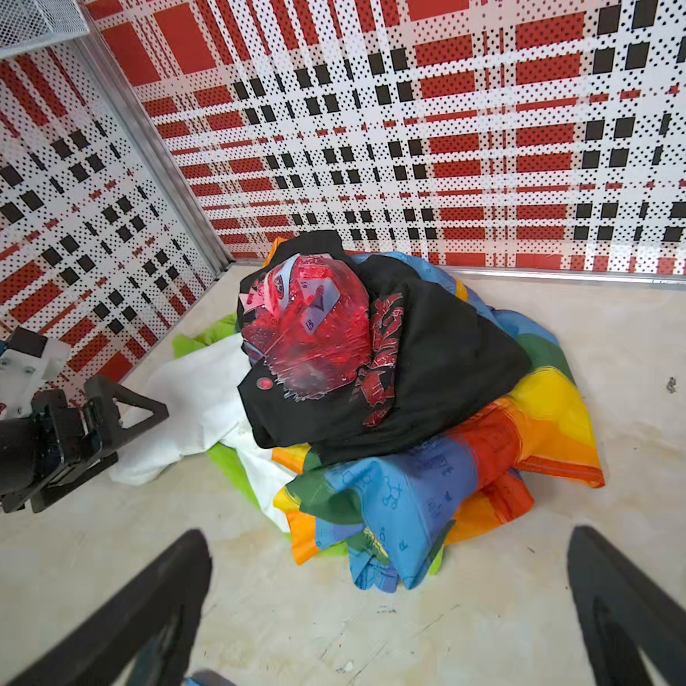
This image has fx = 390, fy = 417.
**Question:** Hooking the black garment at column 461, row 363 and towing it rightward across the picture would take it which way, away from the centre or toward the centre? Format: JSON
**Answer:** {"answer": "away from the centre"}

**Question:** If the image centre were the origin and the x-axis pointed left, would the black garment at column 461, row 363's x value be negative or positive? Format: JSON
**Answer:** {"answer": "negative"}

